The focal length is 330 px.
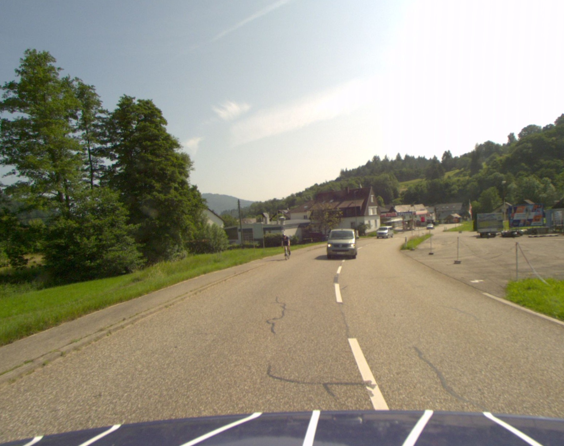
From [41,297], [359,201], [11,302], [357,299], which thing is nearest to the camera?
[357,299]

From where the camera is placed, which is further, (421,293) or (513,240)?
(513,240)

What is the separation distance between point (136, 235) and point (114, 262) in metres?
6.40

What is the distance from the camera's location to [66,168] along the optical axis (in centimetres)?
3161

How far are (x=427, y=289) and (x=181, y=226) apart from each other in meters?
34.7

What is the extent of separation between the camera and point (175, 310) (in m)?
7.99

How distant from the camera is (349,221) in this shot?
69.8 meters

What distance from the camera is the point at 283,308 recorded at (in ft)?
25.7

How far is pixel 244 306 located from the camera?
8.16 m

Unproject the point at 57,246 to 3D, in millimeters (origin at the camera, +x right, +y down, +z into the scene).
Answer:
(-21943, 2437, 35731)

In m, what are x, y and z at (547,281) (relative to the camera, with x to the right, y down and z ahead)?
(8.95, 1.95, 10.13)

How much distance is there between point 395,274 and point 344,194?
61493mm

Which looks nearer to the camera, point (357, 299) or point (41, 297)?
point (357, 299)

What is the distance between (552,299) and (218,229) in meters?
61.1

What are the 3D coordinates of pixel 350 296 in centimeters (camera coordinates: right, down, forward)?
(196, 206, 901)

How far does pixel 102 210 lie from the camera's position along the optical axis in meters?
37.0

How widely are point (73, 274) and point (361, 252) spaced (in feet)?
88.6

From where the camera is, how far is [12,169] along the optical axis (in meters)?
35.0

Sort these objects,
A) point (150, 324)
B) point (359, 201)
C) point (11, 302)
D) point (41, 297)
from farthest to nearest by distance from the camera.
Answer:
point (359, 201) > point (41, 297) > point (11, 302) > point (150, 324)

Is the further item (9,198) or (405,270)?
(9,198)

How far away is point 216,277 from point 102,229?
25710mm

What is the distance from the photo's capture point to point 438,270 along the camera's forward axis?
14493 mm

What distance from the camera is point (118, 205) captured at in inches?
1420
